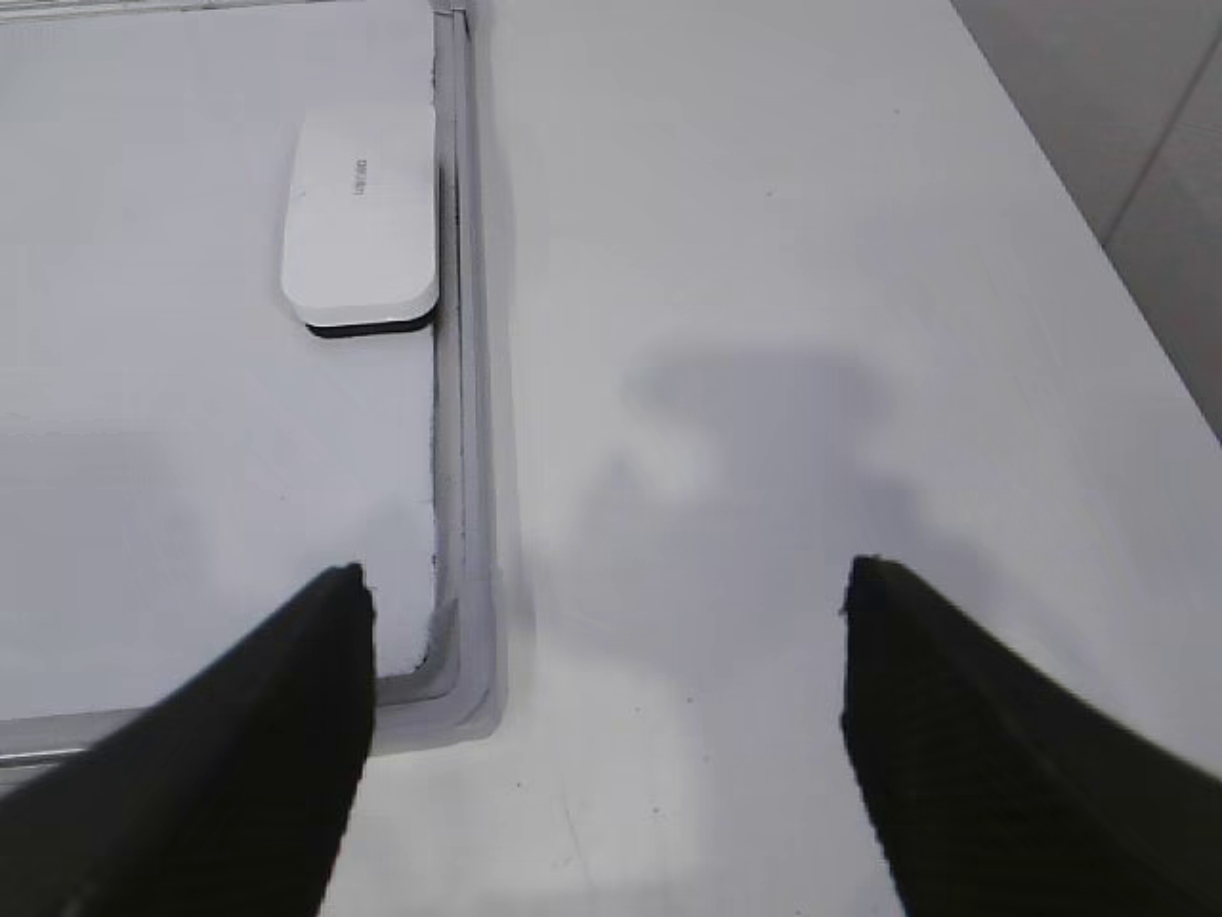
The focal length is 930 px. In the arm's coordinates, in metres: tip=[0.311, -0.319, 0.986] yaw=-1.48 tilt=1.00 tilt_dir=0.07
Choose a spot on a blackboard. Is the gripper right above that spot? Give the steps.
Blackboard: pixel (468, 660)
Where the gripper would land: (575, 860)
Error right in the picture ≈ -0.035 m
Error up in the picture ≈ 0.057 m
Picture right, in the arm's axes = (cos(yaw), sin(yaw)) = (cos(-1.48), sin(-1.48)) = (0.091, -0.996)
Picture up, in the arm's axes = (-sin(yaw), cos(yaw)) = (0.996, 0.091)
Move = error right * picture right + error up * picture up = -0.035 * (0.091, -0.996) + 0.057 * (0.996, 0.091) = (0.054, 0.040) m
New position = tip + move = (0.311, -0.319) + (0.054, 0.040) = (0.365, -0.279) m
Length of the move = sqrt(0.054^2 + 0.040^2) = 0.067 m
Lined up (within 0.02 m)? 0.067 >= 0.02, so no
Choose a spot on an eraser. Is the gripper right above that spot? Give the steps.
Eraser: pixel (365, 214)
Where the gripper would land: (575, 860)
Error right in the picture ≈ -0.089 m
Error up in the picture ≈ 0.246 m
Picture right, in the arm's axes = (cos(yaw), sin(yaw)) = (cos(-1.48), sin(-1.48)) = (0.091, -0.996)
Picture up, in the arm's axes = (-sin(yaw), cos(yaw)) = (0.996, 0.091)
Move = error right * picture right + error up * picture up = -0.089 * (0.091, -0.996) + 0.246 * (0.996, 0.091) = (0.237, 0.111) m
New position = tip + move = (0.311, -0.319) + (0.237, 0.111) = (0.548, -0.208) m
Length of the move = sqrt(0.237^2 + 0.111^2) = 0.262 m
Lined up (within 0.02 m)? 0.262 >= 0.02, so no
